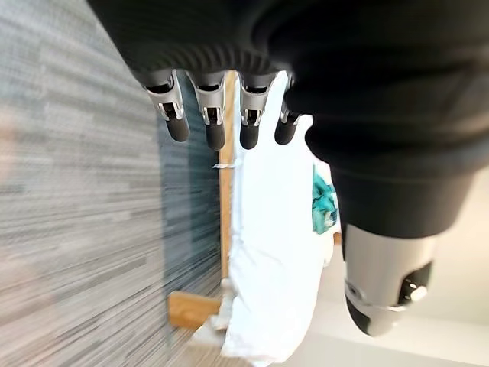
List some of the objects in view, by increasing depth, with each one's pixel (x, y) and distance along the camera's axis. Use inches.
- white bed sheet: [276, 260], 32.5 in
- teal cloth: [325, 210], 35.6 in
- wooden bed frame: [190, 311], 37.8 in

